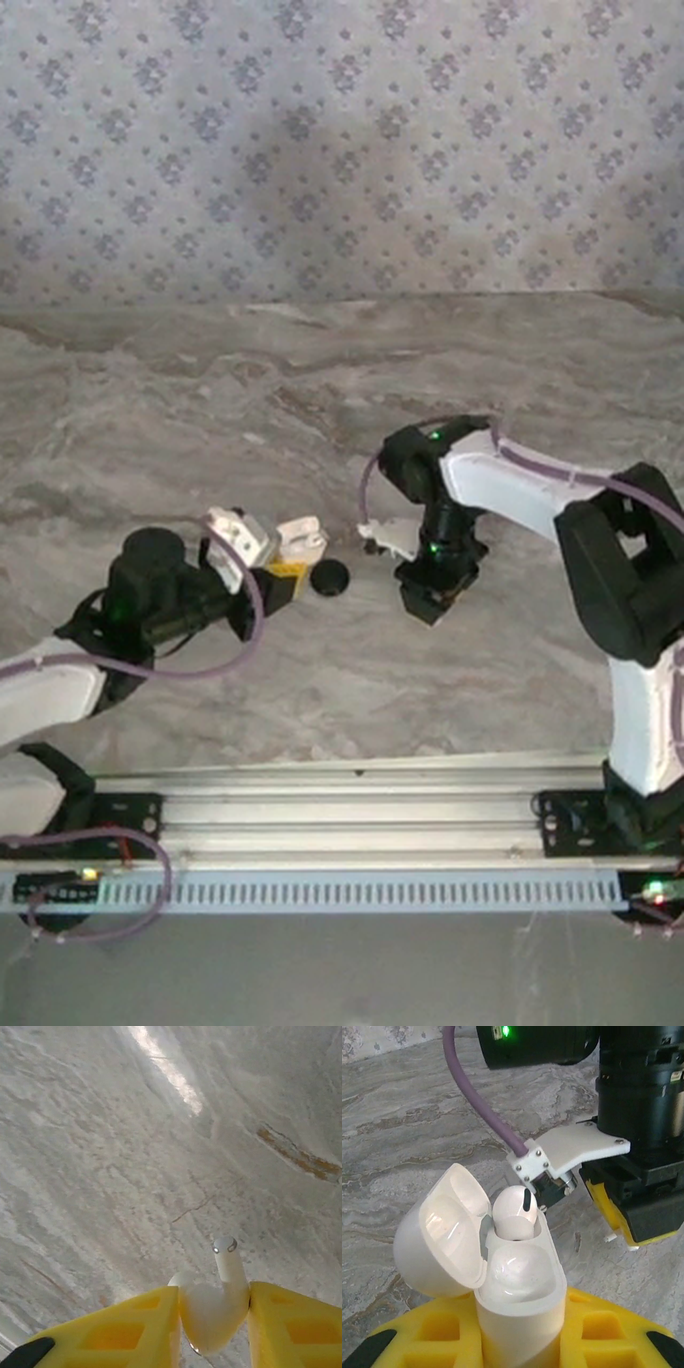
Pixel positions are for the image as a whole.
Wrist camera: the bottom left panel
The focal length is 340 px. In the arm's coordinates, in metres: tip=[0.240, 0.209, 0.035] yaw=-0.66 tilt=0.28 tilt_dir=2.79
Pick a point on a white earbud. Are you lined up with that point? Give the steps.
White earbud: at (225, 1269)
Spot straight below the gripper: (215, 1299)
Gap right in the picture ≈ 0.003 m
Gap up in the picture ≈ 0.012 m
Picture right, in the arm's axes = (cos(yaw), sin(yaw)) = (cos(-0.66), sin(-0.66)) = (0.790, -0.613)
Picture up, in the arm's axes = (-sin(yaw), cos(yaw)) = (0.613, 0.790)
Move = gap right × picture right + gap up × picture up = 0.003 × (0.790, -0.613) + 0.012 × (0.613, 0.790) = (0.010, 0.008) m
Target = tip + move = (0.240, 0.209) + (0.010, 0.008) = (0.250, 0.217) m
Distance to move = √(0.010² + 0.008²) = 0.013 m
Lined up (within 0.02 m)? 0.013 < 0.02, so yes
